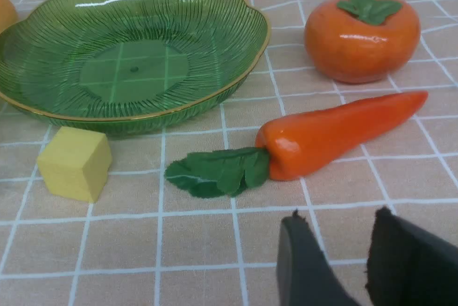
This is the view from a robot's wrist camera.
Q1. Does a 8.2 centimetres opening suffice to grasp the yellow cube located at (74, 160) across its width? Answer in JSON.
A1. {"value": true}

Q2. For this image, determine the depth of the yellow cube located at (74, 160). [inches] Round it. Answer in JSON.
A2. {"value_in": 11}

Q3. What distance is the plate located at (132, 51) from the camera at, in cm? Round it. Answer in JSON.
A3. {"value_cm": 43}

